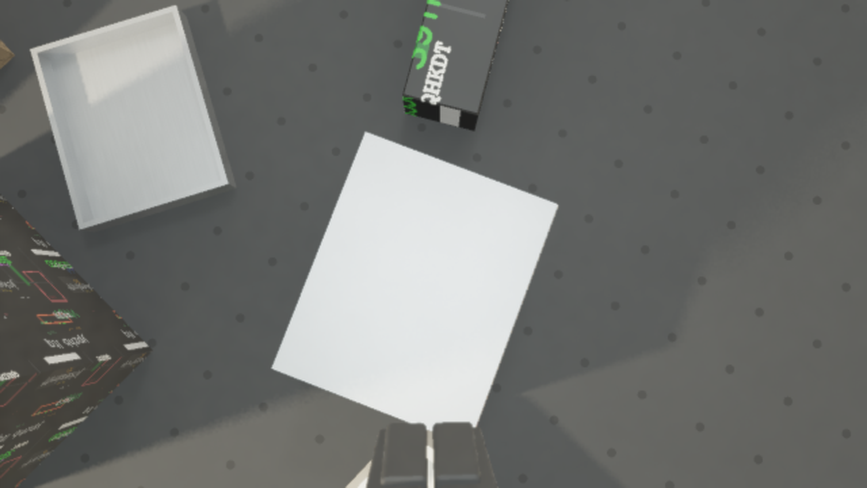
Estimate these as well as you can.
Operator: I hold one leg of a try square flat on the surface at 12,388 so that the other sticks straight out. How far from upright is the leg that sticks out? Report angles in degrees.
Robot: 90
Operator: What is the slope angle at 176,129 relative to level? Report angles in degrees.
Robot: 0
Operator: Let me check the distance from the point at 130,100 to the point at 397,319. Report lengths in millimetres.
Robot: 183
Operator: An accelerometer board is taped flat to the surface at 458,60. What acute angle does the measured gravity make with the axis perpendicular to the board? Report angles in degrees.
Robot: 0
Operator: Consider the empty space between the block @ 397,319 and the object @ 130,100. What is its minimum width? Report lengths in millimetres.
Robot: 62
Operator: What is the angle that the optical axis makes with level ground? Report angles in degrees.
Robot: 86
